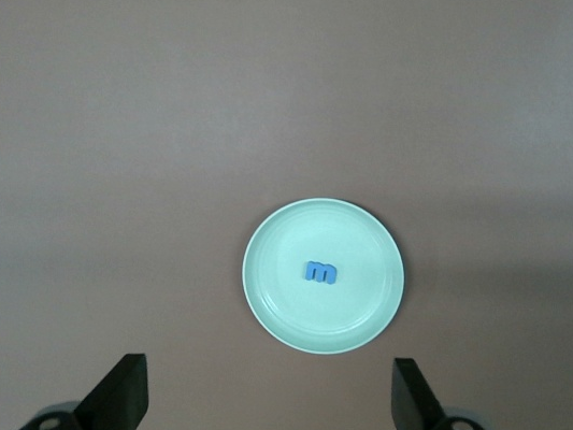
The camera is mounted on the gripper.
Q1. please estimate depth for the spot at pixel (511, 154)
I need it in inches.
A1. Approximately 19.1 in.

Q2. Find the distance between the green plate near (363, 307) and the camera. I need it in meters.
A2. Approximately 0.529 m.

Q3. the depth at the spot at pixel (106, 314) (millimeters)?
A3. Approximately 598 mm.

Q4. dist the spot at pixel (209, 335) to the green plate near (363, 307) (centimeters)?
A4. Approximately 21.7 cm.

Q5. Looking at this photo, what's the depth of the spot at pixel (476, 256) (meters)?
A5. Approximately 0.506 m.

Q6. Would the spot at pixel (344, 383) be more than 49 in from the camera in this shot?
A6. No.

